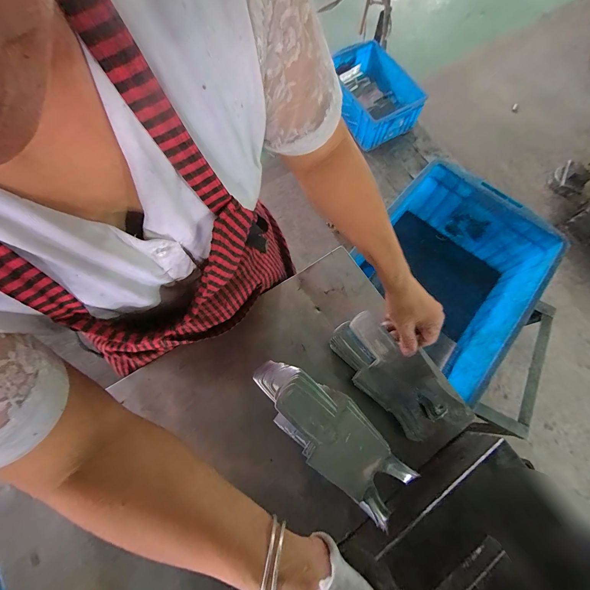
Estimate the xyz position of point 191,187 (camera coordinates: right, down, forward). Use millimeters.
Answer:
(-78, -81, 210)

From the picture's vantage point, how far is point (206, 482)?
0.241 meters

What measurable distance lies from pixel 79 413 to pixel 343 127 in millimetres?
382

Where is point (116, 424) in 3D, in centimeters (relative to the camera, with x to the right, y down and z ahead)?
(-15.1, 11.0, 23.6)

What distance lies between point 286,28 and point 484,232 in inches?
25.05

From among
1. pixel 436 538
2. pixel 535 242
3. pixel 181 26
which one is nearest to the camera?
pixel 181 26

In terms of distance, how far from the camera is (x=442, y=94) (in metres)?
1.833

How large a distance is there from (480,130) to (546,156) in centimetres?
40.0

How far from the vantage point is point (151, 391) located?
416 millimetres

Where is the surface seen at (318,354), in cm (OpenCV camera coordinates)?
(3.7, 9.4, 44.5)

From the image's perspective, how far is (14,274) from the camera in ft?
0.531

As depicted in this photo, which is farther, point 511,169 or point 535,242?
point 511,169

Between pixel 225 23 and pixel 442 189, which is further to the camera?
pixel 442 189

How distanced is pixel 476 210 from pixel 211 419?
666mm

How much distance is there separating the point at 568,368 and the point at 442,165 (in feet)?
3.895

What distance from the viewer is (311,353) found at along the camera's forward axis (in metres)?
0.445

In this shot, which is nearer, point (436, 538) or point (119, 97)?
point (119, 97)

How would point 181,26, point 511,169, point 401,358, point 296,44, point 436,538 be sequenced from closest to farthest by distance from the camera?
point 181,26, point 296,44, point 436,538, point 401,358, point 511,169

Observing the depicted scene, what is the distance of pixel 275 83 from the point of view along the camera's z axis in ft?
0.679

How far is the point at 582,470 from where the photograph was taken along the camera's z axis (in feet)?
3.605

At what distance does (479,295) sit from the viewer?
0.712 meters

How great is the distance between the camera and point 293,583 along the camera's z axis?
20.8 cm

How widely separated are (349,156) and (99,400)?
357mm
